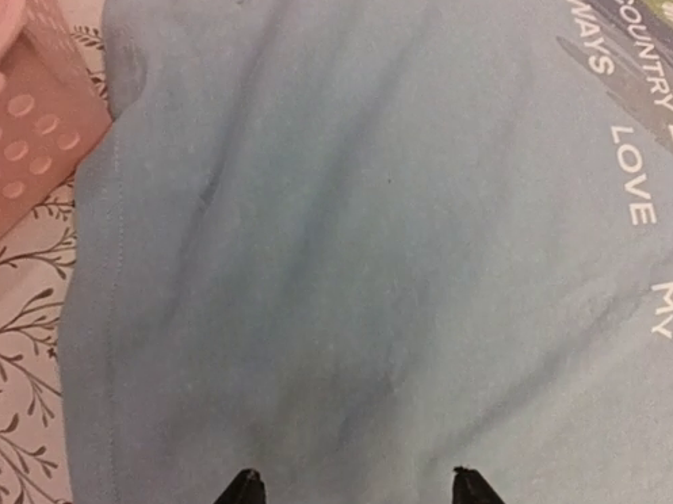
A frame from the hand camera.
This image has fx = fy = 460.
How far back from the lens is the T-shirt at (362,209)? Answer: 16.0 centimetres
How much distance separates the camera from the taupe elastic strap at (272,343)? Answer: I can't find the taupe elastic strap in this picture.
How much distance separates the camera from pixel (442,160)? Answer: 16.3 centimetres
